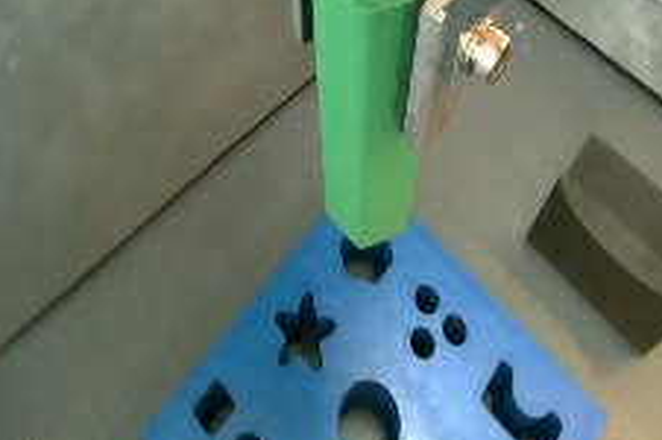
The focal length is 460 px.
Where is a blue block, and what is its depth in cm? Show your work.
Location: (481, 426)
Opposite edges: (191, 374), (566, 374)
Size in pixels = 566 - 191 = 375 px
Physical size ≈ 26.9 cm
Distance = focal length · physical size / size in pixels = 460 · 26.9 / 375 = 33.0 cm
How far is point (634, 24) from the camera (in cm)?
57.4
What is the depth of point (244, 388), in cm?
31.7
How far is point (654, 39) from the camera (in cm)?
56.3
